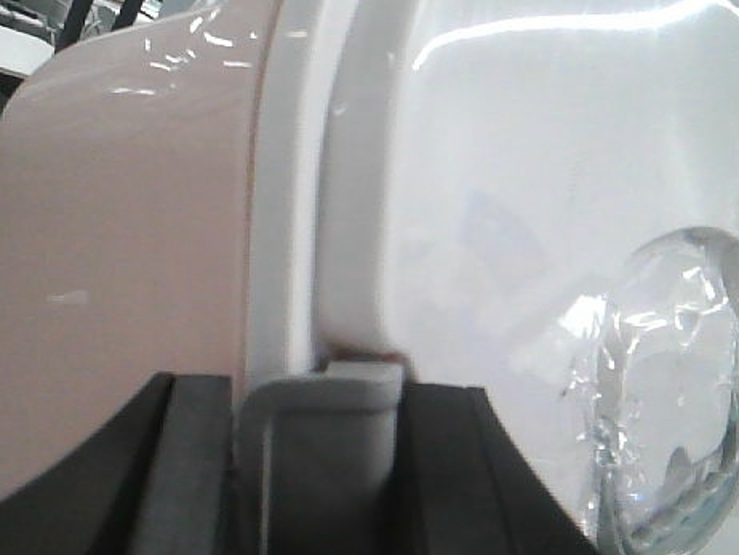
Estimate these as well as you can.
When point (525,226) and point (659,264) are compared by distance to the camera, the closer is point (525,226).
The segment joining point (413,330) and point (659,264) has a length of 111 millimeters.
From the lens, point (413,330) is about 112 millimeters away.
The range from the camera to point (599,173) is 161 millimeters.
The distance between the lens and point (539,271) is 147 millimeters.
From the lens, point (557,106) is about 141 millimeters away.
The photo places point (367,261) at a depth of 99 millimeters.
